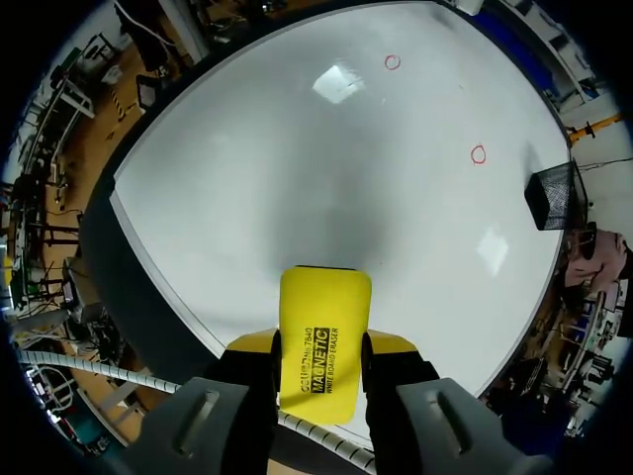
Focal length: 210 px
* **viewer distance to the whiteboard located at column 297, row 168:** 17 cm
* **the yellow rectangular eraser located at column 323, row 312-to-spot at pixel column 291, row 78 depth gap:** 8 cm
* **the spot at pixel column 242, row 257 distance from lens:** 17 cm
* **sensor-to-spot at pixel column 223, row 157 distance:** 17 cm
* **greater camera distance (the spot at pixel column 485, row 302, the spot at pixel column 316, row 318):** the spot at pixel column 485, row 302
* **the whiteboard located at column 297, row 168 to the yellow rectangular eraser located at column 323, row 312 straight line:** 13 cm
